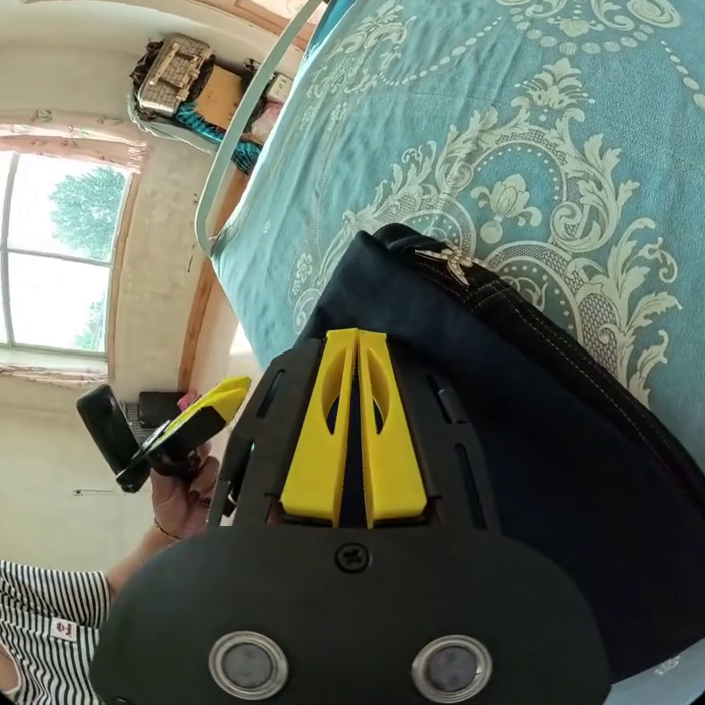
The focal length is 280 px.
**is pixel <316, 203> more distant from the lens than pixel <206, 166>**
nope

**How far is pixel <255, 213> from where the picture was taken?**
about 58.6 centimeters

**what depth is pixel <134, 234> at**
about 232.6 centimeters

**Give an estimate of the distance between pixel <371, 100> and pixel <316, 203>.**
about 19.6 centimeters

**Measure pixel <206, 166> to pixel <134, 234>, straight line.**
about 106.0 centimeters

